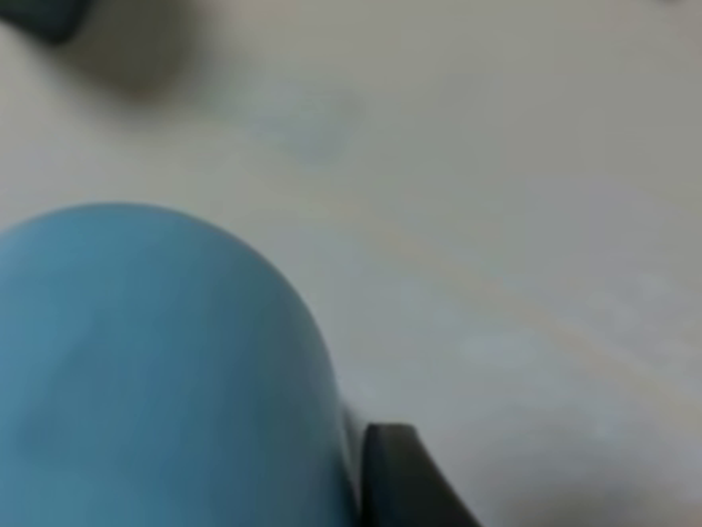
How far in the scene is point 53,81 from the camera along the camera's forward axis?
0.389 metres

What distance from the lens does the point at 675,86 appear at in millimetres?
372

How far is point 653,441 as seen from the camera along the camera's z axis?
0.382 metres

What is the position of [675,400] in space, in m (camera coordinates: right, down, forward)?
(0.123, 0.052, 0.380)

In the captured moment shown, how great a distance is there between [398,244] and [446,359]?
0.049 metres

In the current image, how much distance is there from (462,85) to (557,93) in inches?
1.42

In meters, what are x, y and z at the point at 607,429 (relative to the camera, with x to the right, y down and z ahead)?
(0.099, 0.064, 0.382)

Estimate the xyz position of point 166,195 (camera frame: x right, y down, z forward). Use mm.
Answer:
(-75, -28, 389)

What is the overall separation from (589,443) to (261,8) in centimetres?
21.2

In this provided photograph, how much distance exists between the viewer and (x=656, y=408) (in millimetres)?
381

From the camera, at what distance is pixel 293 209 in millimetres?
385

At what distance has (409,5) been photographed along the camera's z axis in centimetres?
37.6

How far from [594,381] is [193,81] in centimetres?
19.6

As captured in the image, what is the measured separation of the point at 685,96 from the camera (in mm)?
372

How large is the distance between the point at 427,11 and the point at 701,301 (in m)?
0.152

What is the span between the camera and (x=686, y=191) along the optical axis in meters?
0.374

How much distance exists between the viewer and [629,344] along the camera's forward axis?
1.246 feet
